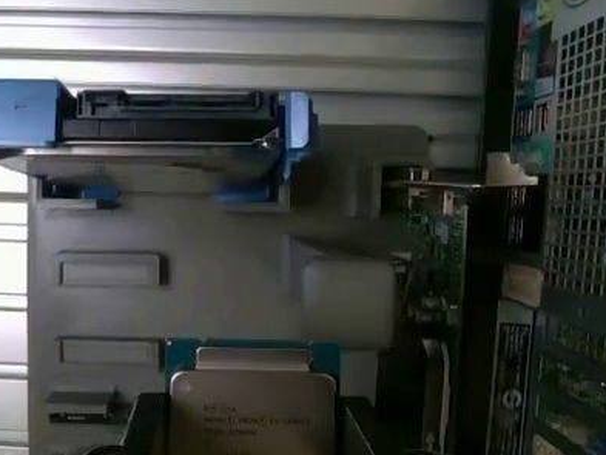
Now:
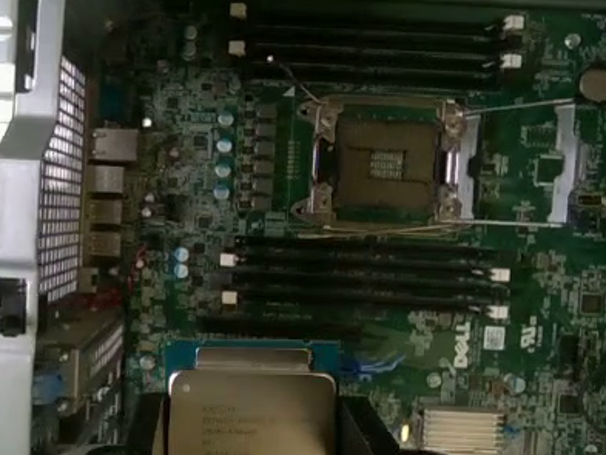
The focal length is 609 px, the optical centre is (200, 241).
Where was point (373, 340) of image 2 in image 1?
out of view
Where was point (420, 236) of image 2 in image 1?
out of view
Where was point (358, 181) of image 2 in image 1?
out of view
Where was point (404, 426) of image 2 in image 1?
out of view
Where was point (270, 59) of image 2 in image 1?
out of view
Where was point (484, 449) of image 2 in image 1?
out of view
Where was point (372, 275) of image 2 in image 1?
out of view
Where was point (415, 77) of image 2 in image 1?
out of view
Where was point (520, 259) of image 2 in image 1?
out of view
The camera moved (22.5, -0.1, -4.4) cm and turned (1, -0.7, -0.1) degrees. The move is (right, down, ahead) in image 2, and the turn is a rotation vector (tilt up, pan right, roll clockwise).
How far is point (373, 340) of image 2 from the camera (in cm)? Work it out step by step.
Same point in image 1: out of view, so can't triangulate
Depth by eye ≈ 35.1 cm
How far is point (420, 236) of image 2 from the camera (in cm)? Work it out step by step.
Same point in image 1: out of view, so can't triangulate
Depth by eye ≈ 34.8 cm
